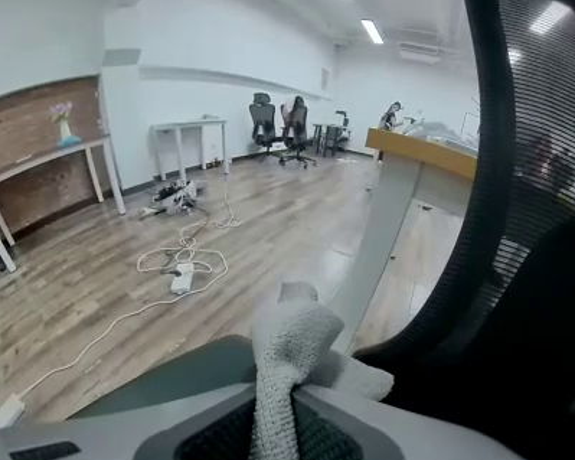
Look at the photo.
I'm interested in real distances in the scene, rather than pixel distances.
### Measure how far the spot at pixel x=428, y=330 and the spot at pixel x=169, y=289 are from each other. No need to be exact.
Approx. 1145mm.

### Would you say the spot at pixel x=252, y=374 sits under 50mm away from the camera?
No.

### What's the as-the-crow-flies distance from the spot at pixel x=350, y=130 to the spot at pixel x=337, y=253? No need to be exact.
Approx. 5221mm.

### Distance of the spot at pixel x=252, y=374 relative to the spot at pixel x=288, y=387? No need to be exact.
Approx. 31mm.

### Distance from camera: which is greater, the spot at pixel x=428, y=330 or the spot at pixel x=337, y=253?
The spot at pixel x=337, y=253.

